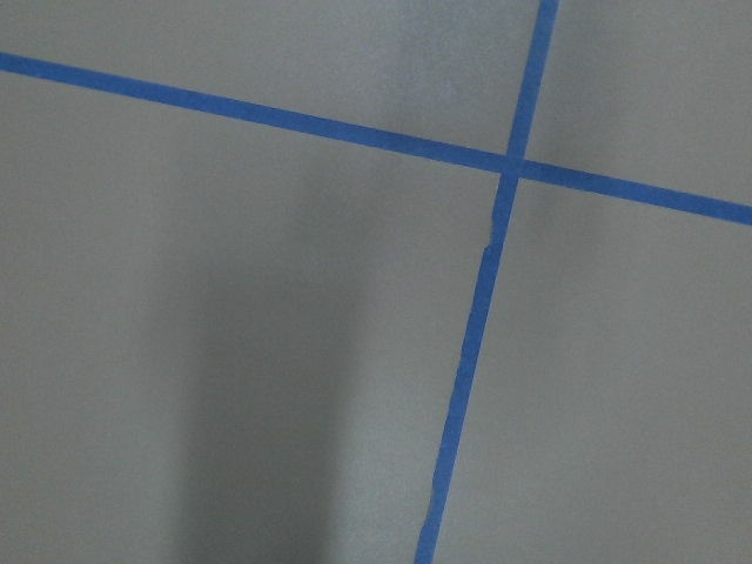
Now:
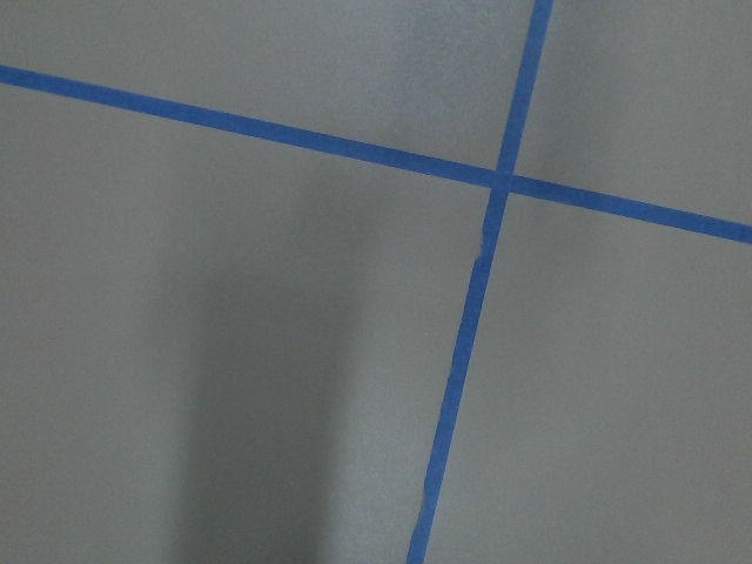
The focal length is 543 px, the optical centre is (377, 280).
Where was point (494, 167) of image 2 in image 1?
[504, 151]
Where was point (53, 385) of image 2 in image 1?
[51, 380]
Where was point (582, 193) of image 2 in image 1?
[595, 178]
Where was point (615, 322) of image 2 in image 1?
[629, 311]
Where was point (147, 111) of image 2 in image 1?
[145, 96]
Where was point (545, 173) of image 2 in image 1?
[557, 157]
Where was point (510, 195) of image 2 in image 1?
[520, 180]
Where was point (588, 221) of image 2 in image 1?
[601, 207]
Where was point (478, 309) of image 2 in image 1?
[488, 299]
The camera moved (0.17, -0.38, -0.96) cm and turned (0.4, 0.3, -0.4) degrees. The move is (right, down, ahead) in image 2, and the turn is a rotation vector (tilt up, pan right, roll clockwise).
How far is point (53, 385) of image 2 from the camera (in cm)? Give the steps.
In image 1: (51, 380)
Lens distortion: small
With the camera's turn undone = (51, 380) rotated by (-0.4, -0.3, 0.4) degrees = (46, 382)
Parallax in x = 46 - 53 = -7 px, too small to triangulate
Estimated depth ≈ 30.9 cm
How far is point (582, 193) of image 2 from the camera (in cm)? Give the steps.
In image 1: (595, 178)
Lens distortion: small
With the camera's turn undone = (595, 178) rotated by (-0.4, -0.3, 0.4) degrees = (592, 184)
Parallax in x = 592 - 582 = 10 px
Pixels from centre = 592 - 377 = 215 px
Depth = (focal length × move right - pixels from centre × move ahead) / parallax = (543 × 0.17 - 215 × (-0.96)) / 10 = (92.31 - (-206.4)) / 10 = 298.71 / 10 = 29.9 cm
